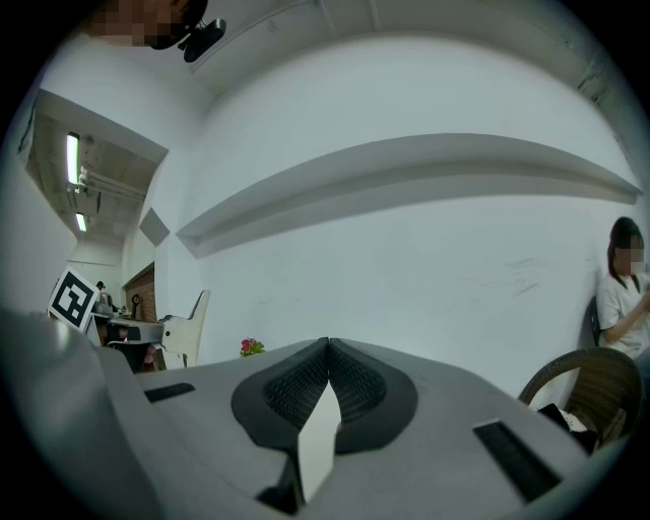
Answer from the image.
<question>Would pixel 193,276 be farther from the viewpoint than pixel 289,204?</question>
<answer>Yep.</answer>
<question>distance from pixel 394,202 to pixel 358,278 in m? Number only.</question>
<answer>0.302</answer>
<question>Distance from camera to pixel 298,239: does it exceed 0.48 m?</question>
<answer>Yep.</answer>
<question>Quick one: depth of pixel 358,278 in m? Number only.</question>
<answer>0.517</answer>
<question>Which is closest to the camera between pixel 232,331 and pixel 394,202?</question>
<answer>pixel 394,202</answer>
<question>If you stretched a string from pixel 193,276 straight to pixel 460,344, how long would it be in m? Number only.</question>
<answer>1.393</answer>
